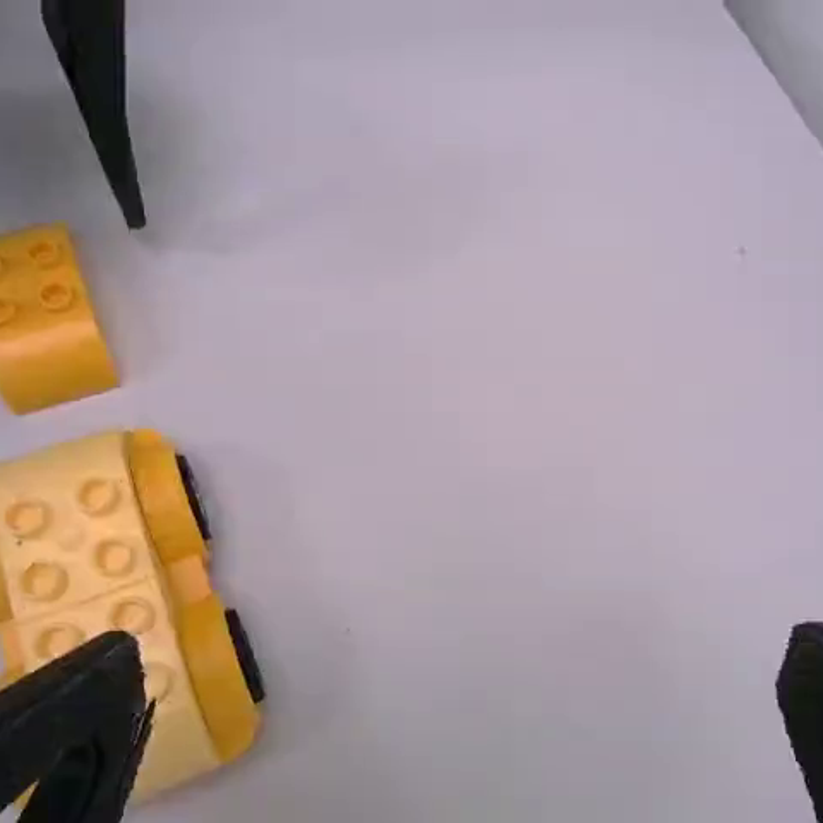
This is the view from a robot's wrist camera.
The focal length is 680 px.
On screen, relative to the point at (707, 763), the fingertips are higher.
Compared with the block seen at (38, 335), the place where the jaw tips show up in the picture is lower.
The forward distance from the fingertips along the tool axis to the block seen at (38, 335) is 12.1 cm.
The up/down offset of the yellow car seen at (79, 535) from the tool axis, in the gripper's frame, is 2.4 cm down.
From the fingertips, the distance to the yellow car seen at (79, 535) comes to 11.7 cm.
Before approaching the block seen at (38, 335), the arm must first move 12.8 cm left and 0.8 cm up.
